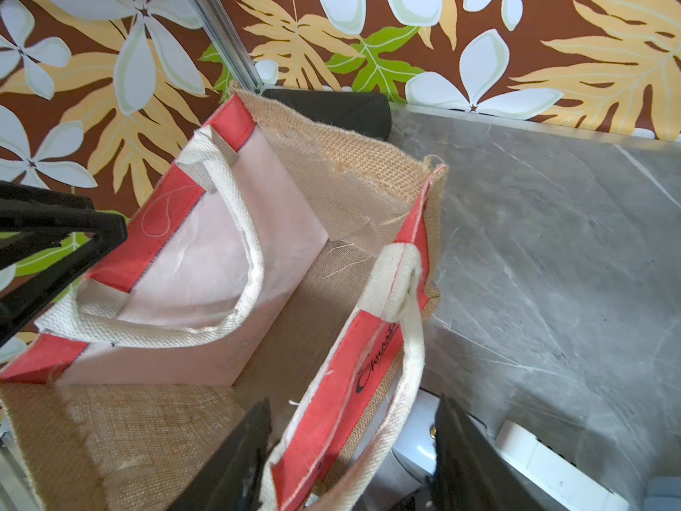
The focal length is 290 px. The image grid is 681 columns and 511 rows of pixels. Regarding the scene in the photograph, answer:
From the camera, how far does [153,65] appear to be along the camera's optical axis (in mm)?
491

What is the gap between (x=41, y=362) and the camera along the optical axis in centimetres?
19.5

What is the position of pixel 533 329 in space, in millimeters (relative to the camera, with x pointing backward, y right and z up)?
(-320, 219, -78)

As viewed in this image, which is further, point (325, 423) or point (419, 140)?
point (419, 140)

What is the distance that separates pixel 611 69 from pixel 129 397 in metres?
0.603

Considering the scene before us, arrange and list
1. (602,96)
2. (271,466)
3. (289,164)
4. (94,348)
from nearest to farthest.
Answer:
(271,466)
(94,348)
(289,164)
(602,96)

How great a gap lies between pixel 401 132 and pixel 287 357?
0.370 meters

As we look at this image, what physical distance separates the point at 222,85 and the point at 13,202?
588 mm

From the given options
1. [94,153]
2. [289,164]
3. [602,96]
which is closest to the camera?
[289,164]

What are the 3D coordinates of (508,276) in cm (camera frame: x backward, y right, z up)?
(-34.7, 20.6, -2.4)

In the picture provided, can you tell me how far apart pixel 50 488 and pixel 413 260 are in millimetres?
230

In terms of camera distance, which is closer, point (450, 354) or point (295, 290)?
point (450, 354)

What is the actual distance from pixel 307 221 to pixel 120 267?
0.200m

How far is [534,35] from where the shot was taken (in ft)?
1.139

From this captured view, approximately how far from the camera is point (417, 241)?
165mm

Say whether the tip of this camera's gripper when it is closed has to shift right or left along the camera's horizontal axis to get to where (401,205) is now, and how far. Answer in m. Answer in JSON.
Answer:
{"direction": "right", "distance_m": 0.040}

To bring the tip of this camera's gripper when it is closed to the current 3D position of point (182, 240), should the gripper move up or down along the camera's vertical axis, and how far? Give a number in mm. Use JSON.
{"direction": "up", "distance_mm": 62}

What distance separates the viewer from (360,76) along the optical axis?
0.522 meters

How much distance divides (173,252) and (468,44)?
440 mm

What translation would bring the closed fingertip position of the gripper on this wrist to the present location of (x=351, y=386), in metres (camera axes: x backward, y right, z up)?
(-0.054, 0.003, -0.014)

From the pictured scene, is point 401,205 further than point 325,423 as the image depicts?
Yes

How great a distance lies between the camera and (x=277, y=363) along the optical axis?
0.380m

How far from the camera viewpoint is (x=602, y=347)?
0.297 meters

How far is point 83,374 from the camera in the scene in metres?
0.217

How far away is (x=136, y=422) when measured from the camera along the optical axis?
0.739ft

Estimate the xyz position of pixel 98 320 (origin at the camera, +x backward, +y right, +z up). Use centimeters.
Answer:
(-18.9, -15.7, -3.9)

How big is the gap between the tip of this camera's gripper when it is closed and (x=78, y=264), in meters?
0.161
